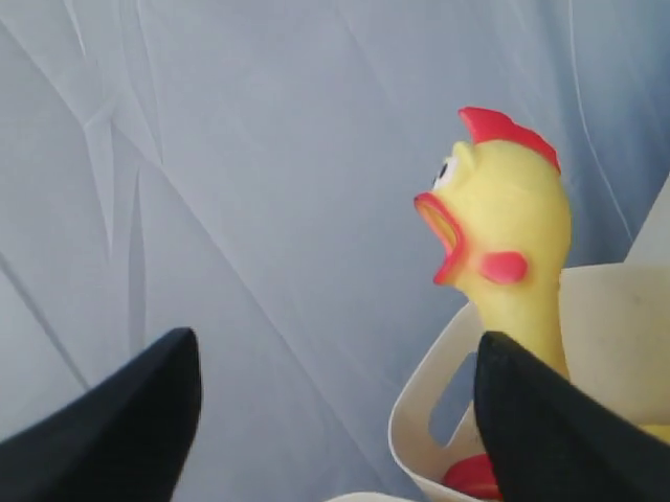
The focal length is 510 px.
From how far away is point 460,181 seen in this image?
20.2 cm

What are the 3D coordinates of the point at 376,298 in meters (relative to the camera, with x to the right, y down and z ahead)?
(0.042, 0.070, 0.511)

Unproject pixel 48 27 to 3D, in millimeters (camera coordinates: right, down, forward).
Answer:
(-199, -140, 364)

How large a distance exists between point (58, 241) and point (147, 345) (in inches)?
3.82

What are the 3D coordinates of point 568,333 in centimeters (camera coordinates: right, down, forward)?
(16.7, 7.5, 37.0)

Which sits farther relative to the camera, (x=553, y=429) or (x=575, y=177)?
(x=575, y=177)

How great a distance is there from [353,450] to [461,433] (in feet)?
0.50

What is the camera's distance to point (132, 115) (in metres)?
0.39

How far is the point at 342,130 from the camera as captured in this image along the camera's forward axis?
50.9 cm

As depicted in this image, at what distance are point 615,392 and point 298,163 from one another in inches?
12.18

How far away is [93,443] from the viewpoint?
7.1 cm

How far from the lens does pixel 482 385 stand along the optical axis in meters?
0.11

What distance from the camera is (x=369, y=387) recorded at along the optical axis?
1.624ft

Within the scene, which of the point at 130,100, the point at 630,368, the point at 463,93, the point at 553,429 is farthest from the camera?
the point at 463,93

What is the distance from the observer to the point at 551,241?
190mm

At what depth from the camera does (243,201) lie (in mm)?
439

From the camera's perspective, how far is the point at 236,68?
44.7 cm

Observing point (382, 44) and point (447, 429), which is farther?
point (382, 44)

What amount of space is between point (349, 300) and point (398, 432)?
0.19m

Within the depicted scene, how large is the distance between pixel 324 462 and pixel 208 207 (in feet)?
0.81

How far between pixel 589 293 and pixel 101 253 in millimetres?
340

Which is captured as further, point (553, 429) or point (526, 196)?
point (526, 196)

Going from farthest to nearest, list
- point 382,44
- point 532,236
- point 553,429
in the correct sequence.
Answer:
point 382,44 → point 532,236 → point 553,429
